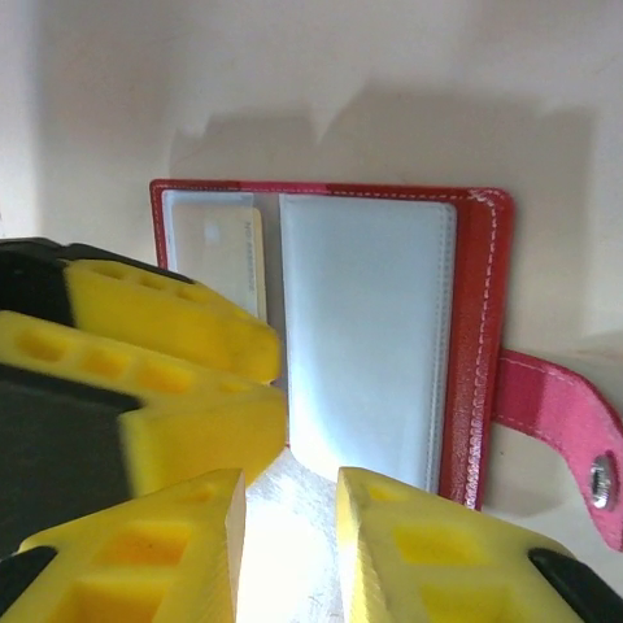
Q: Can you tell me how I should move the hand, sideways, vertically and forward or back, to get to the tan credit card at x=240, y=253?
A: 2 cm to the left; 1 cm up; 11 cm forward
